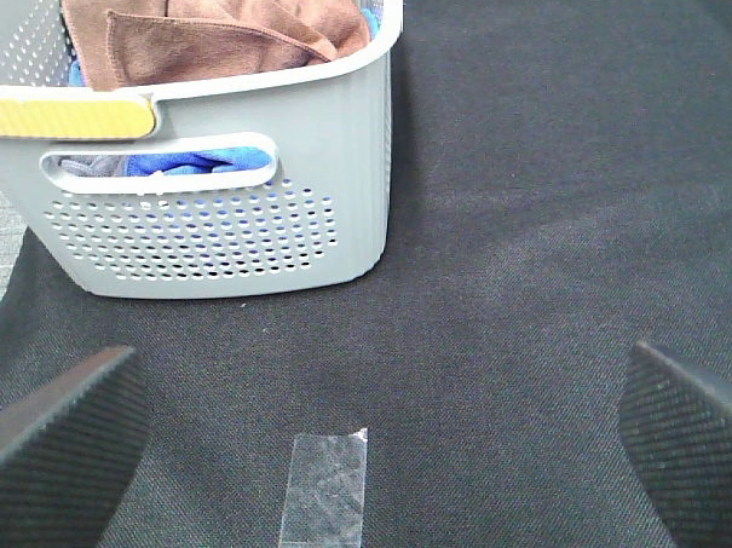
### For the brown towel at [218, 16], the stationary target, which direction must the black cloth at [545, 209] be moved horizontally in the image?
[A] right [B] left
B

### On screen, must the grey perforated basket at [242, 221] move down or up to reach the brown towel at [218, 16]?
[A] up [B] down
A

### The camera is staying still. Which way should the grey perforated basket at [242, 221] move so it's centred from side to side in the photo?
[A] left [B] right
B

